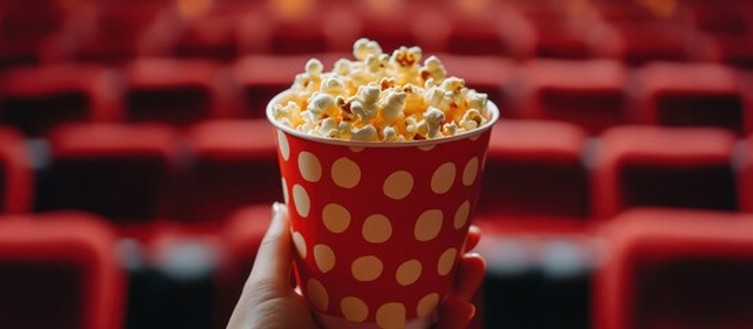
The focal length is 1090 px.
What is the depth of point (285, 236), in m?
2.620
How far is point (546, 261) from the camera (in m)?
3.644
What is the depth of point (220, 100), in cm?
535.8
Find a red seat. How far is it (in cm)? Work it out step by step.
Pixel: (663, 169)
Opposite edges: (593, 172), (731, 166)
Apparent size = √((731 − 593)² + (172 − 166)²) = 138 px
True size ≈ 52.0 cm
Distance = focal length × true size ÷ apparent size = 1090 × 52.0 ÷ 138 = 410.7 cm
